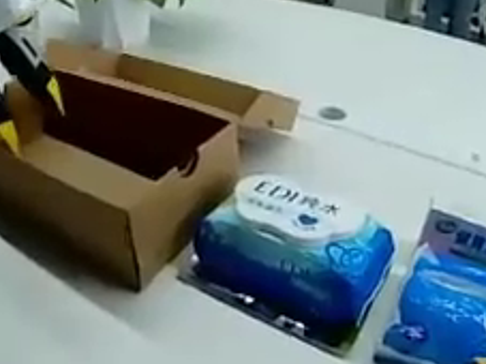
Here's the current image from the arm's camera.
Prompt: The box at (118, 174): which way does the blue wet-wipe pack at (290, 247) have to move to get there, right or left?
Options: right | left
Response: left

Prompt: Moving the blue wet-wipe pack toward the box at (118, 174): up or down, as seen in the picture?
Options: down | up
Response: up

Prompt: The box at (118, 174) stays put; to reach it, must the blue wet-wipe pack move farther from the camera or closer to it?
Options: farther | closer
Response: farther

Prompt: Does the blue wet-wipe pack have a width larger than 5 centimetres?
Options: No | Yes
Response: Yes

